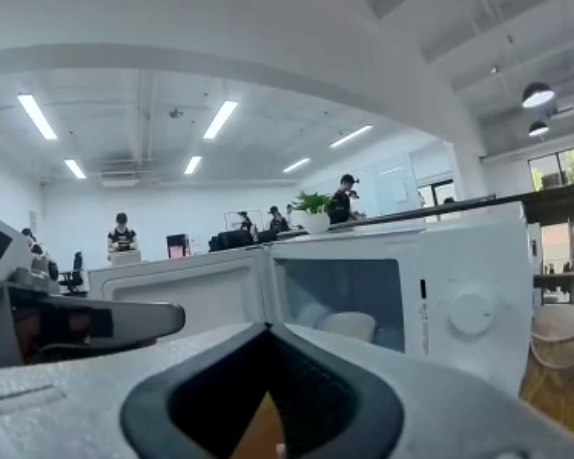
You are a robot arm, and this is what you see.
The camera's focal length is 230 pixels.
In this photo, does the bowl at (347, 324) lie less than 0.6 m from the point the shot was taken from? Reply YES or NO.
YES

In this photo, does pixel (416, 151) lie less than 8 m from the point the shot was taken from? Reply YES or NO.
YES

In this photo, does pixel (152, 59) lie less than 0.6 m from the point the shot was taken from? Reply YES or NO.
NO

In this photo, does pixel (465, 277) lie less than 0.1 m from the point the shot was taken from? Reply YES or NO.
NO

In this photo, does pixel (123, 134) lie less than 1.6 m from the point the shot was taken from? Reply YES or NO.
NO

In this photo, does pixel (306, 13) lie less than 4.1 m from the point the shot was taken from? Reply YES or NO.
YES

